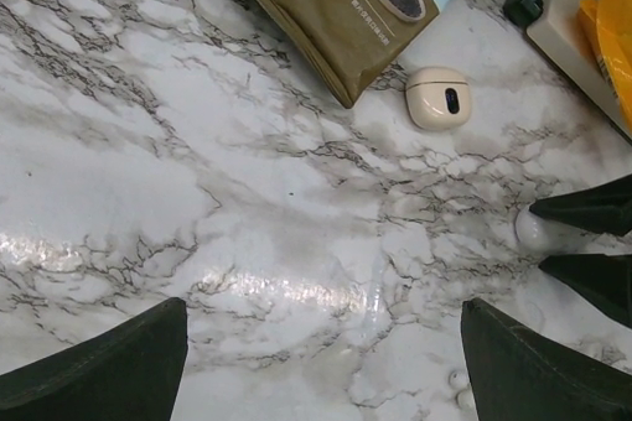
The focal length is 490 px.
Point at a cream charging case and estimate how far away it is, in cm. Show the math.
Position in the image: (436, 89)
Edges: (439, 67), (439, 129)
Apparent span = 129 - 67 = 62 px
Real span: about 4.4 cm
Depth = focal length * real span / apparent span = 490 * 4.4 / 62 = 34.8 cm
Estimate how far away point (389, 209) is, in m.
0.336
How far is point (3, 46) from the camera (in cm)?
22.9
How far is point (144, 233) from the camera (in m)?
0.253
